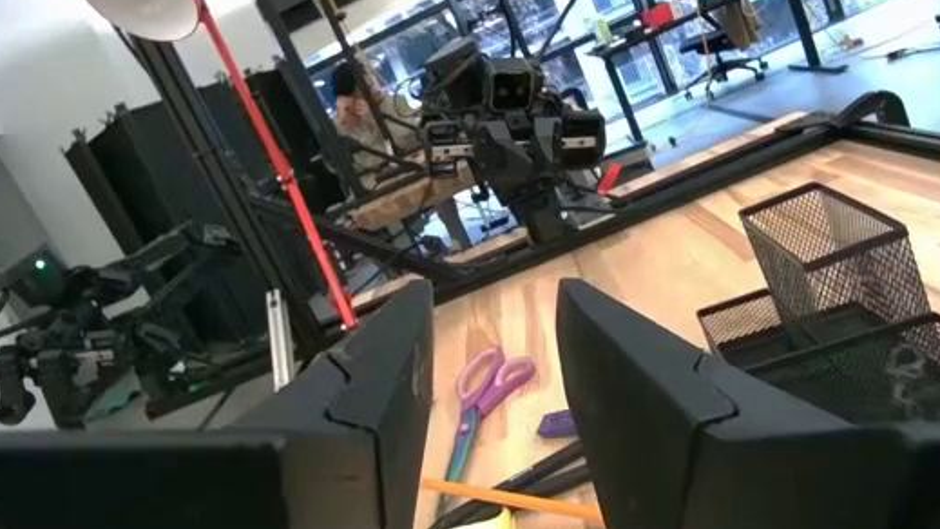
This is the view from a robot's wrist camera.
Is the pencil located at <511, 500> on the left or right of the gripper as seen in the photo? -> Right
The pencil located at <511, 500>: still ahead of the fingertips after they advance 43 centimetres in the direction they face? (Y/N) -> N
image from the wrist: is it up or down to get on the pencil located at <511, 500> -> Down
